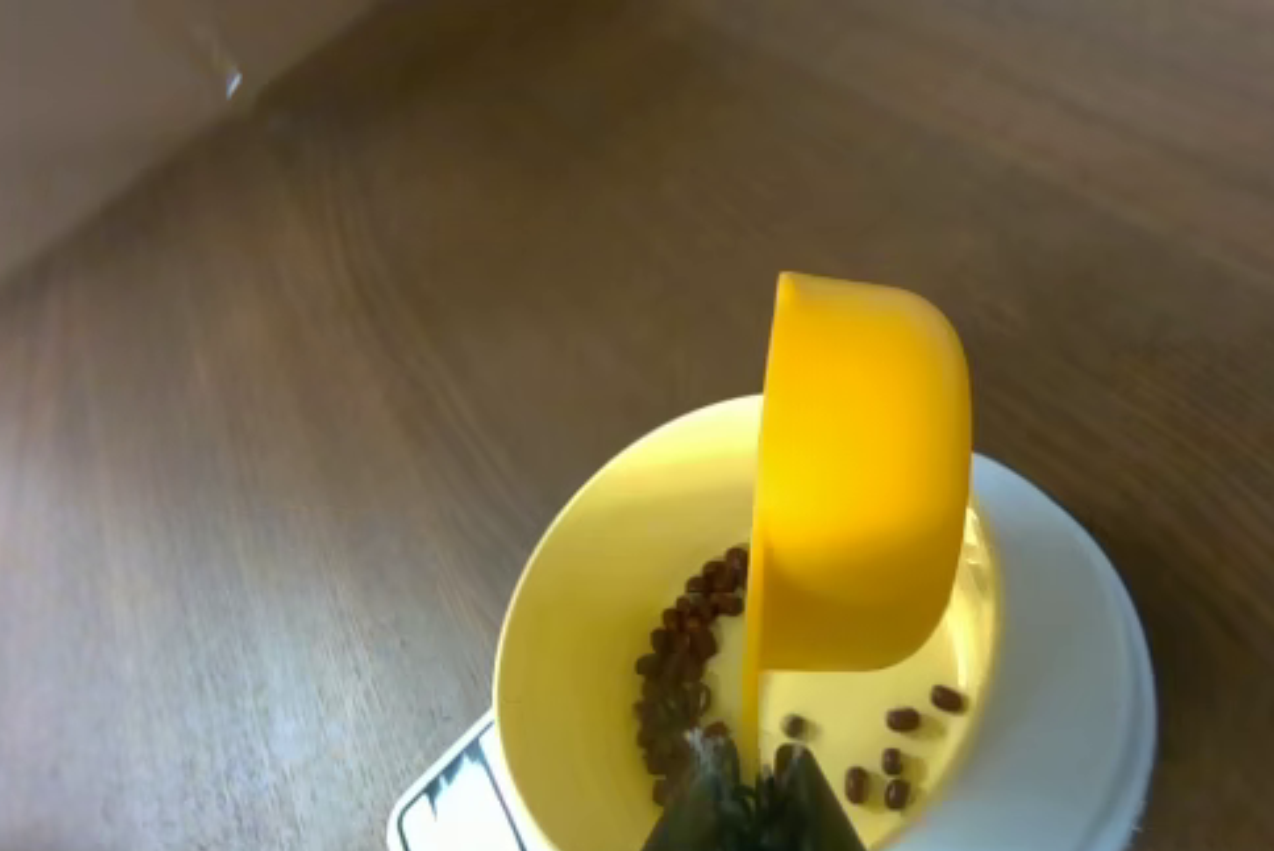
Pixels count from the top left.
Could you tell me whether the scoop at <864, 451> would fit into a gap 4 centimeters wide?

Yes.

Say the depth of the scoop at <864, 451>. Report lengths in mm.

I'd estimate 115 millimeters.

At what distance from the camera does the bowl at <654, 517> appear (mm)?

Roughly 235 millimeters from the viewpoint.

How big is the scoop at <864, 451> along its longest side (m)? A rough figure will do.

0.06 meters or so.

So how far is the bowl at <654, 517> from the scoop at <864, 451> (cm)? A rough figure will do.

roughly 13 centimeters

